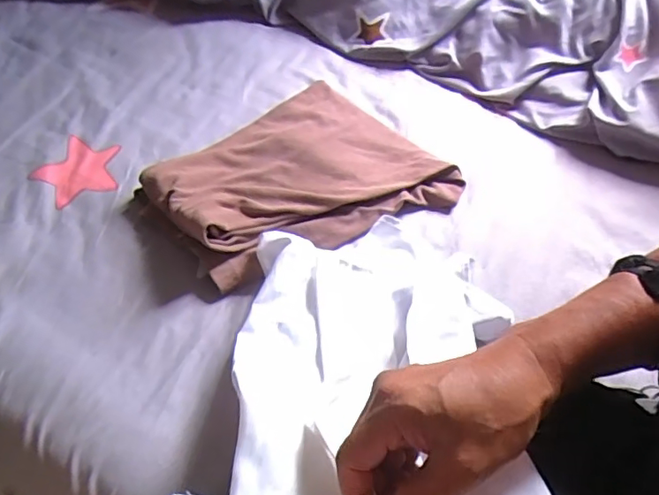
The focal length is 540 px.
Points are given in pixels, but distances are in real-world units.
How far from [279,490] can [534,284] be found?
0.362 m

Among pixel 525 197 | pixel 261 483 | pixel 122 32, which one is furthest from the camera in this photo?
pixel 122 32

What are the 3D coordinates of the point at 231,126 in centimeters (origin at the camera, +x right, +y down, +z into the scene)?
(-13.1, -16.1, 72.5)

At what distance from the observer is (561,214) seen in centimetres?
63.8

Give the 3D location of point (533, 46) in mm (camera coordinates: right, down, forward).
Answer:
(286, -282, 762)

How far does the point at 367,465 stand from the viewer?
0.305m

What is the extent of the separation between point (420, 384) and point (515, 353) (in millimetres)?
61

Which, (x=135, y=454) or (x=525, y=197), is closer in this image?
(x=135, y=454)

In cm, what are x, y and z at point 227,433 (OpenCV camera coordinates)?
(-9.5, 17.3, 50.5)

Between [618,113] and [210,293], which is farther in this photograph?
[618,113]

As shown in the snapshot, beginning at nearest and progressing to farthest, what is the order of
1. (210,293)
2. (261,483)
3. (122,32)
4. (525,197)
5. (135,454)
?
(261,483)
(135,454)
(210,293)
(525,197)
(122,32)

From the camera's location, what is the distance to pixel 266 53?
0.838 m

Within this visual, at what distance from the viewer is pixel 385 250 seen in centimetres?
59.8

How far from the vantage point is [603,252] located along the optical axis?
60.9 cm

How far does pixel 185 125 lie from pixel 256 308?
0.323 m

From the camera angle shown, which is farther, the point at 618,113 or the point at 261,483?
the point at 618,113

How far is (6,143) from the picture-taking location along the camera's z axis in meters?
0.721

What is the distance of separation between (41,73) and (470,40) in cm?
63.0

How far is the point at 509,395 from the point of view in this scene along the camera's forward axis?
297 millimetres

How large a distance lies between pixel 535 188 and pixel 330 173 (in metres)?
0.254

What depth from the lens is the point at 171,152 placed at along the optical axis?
702 millimetres

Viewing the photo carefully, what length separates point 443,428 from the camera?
11.64 inches

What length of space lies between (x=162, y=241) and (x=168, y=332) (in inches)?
4.34
